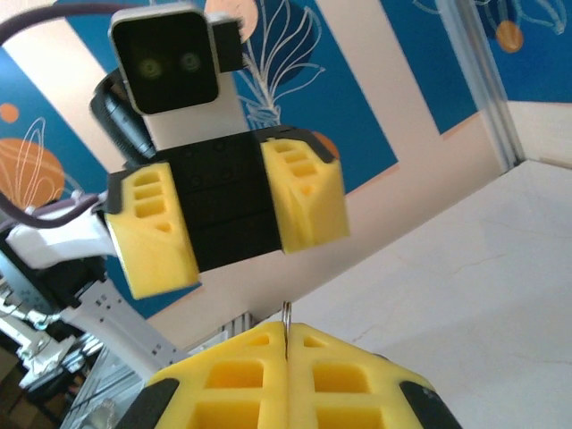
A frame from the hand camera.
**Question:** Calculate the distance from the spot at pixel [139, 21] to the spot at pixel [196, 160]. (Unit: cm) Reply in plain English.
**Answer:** It's about 6.4cm.

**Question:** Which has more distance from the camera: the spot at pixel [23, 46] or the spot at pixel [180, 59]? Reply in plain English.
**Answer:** The spot at pixel [23, 46], it's more distant.

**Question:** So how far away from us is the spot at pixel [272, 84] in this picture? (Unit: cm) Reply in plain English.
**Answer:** Depth: 70.6cm.

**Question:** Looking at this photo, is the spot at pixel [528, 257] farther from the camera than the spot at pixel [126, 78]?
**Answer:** Yes.

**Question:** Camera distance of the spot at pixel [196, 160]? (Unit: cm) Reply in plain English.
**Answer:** That's 17.7cm.

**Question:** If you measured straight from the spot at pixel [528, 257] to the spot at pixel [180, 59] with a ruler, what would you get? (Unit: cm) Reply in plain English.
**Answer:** My estimate is 59.3cm.

